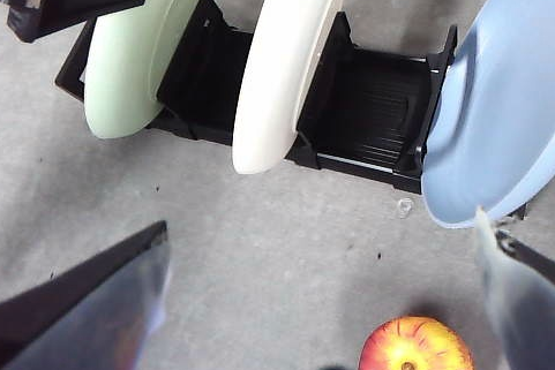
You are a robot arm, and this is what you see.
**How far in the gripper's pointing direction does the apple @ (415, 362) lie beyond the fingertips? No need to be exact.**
0.13m

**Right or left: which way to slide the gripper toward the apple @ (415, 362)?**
right

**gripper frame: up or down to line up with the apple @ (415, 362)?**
down

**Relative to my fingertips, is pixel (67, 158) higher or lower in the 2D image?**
higher

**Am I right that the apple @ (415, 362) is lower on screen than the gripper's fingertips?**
yes

